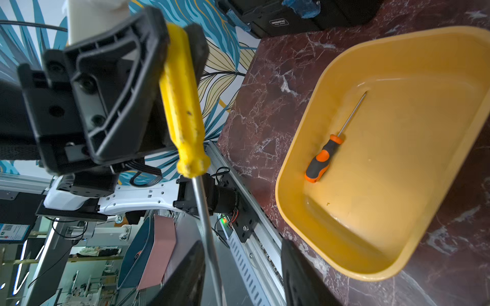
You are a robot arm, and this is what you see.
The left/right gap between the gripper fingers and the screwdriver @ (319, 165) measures twelve centimetres right.
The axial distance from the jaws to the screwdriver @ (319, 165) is seventeen centimetres.
